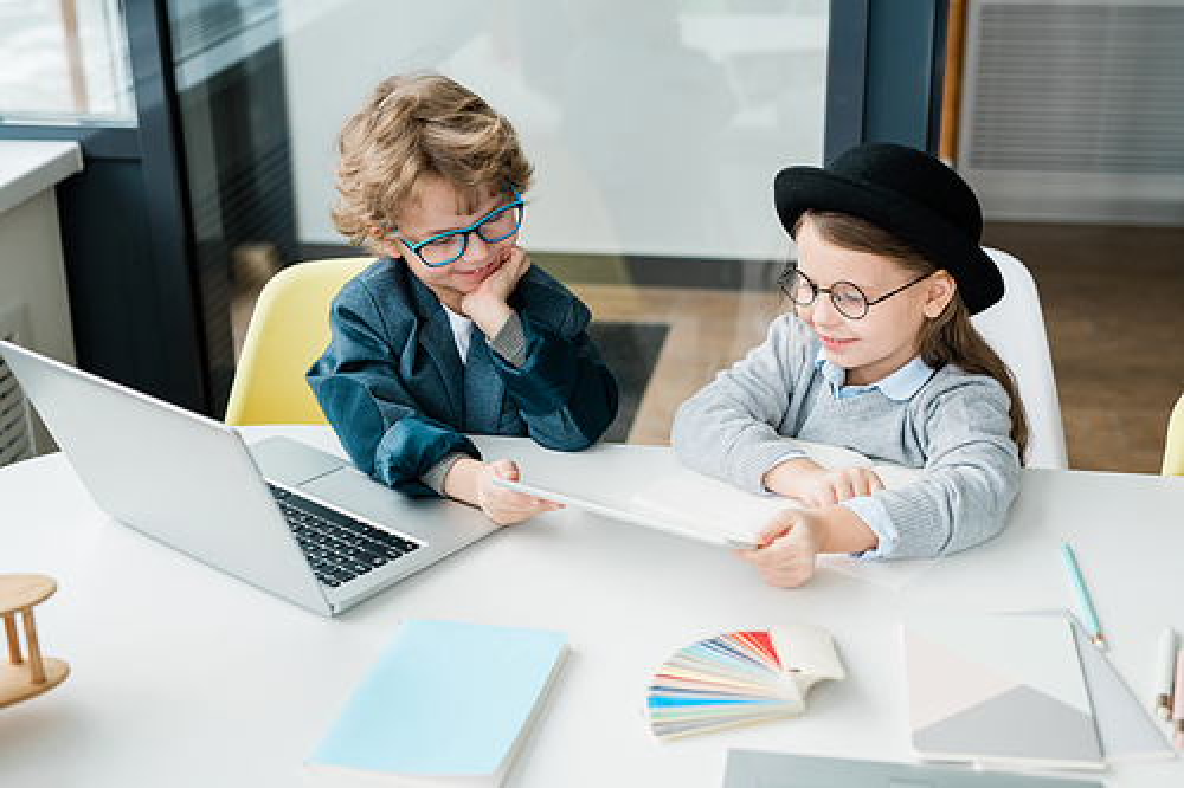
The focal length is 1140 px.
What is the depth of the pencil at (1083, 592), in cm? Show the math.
Edge pixels: (1062, 542), (1101, 650)
Actual size parallel to the image plane ≈ 9.8 cm
Size in the image = √((1101 − 1062)² + (650 − 542)²) = 115 px
Depth = focal length × actual size / size in the image = 1140 × 9.8 / 115 = 97.1 cm
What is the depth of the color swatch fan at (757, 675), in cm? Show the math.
Edge pixels: (645, 698), (840, 660)
Actual size parallel to the image plane ≈ 14.9 cm
Size in the image = √((840 − 645)² + (698 − 660)²) = 199 px
Depth = focal length × actual size / size in the image = 1140 × 14.9 / 199 = 85.4 cm
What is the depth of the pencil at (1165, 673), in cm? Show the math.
Edge pixels: (1170, 626), (1161, 721)
Actual size parallel to the image plane ≈ 7.3 cm
Size in the image = √((1170 − 1161)² + (721 − 626)²) = 95 px
Depth = focal length × actual size / size in the image = 1140 × 7.3 / 95 = 87.6 cm
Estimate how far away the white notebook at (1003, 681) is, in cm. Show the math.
Edge pixels: (908, 694), (1089, 694)
Actual size parallel to the image plane ≈ 13.4 cm
Size in the image = 1089 − 908 = 181 px
Depth = focal length × actual size / size in the image = 1140 × 13.4 / 181 = 84.4 cm
